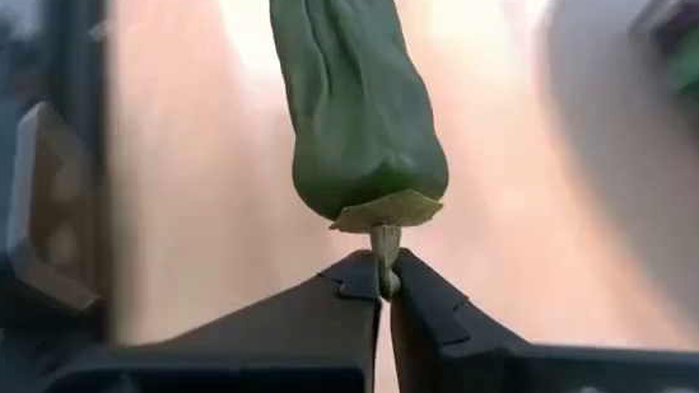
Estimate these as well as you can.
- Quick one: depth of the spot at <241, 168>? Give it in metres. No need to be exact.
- I'd say 0.16 metres.
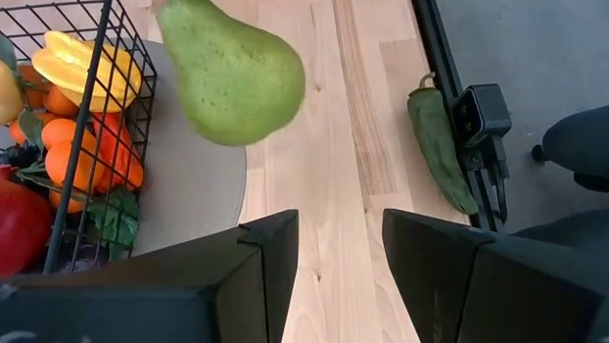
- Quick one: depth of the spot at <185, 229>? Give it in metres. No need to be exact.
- I'd say 0.31 metres.
